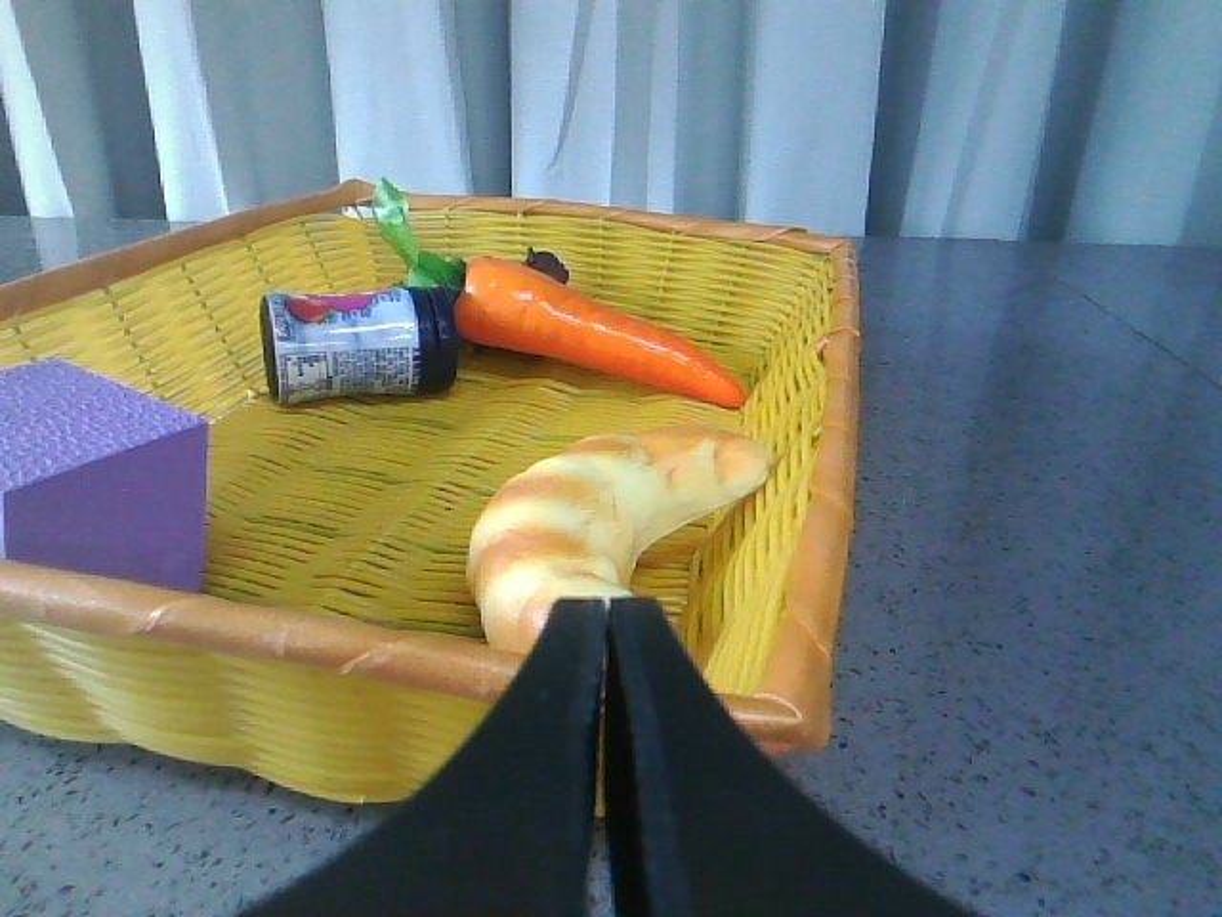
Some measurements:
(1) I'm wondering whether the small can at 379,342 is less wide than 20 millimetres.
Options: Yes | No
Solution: No
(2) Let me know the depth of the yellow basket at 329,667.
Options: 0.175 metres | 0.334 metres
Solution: 0.175 metres
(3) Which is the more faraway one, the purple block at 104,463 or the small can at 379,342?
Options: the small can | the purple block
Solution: the small can
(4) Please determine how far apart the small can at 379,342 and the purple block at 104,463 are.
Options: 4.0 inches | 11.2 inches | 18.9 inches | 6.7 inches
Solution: 6.7 inches
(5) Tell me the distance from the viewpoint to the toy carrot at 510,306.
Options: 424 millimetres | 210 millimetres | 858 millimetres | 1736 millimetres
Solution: 424 millimetres
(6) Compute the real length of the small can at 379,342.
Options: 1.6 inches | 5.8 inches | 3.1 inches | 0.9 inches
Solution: 3.1 inches
